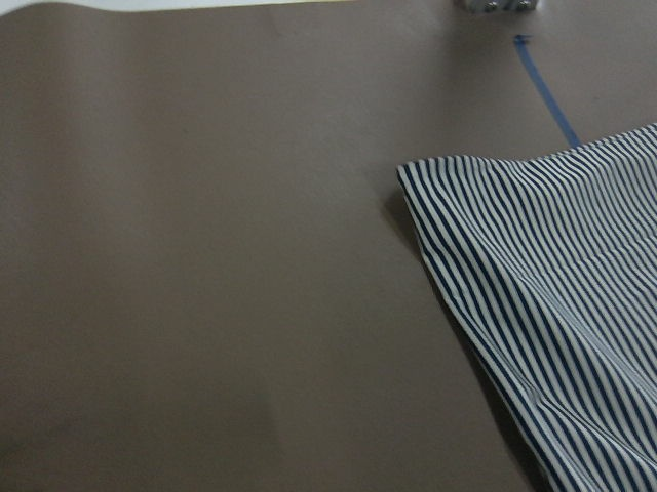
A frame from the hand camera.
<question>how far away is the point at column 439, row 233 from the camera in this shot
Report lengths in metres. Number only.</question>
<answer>0.296</answer>
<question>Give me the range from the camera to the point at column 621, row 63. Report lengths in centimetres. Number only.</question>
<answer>42.6</answer>
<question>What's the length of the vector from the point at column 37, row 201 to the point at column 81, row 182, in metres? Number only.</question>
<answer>0.024</answer>
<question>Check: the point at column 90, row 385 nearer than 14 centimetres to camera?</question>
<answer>No.</answer>
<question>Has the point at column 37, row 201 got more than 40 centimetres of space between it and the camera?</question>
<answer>No.</answer>
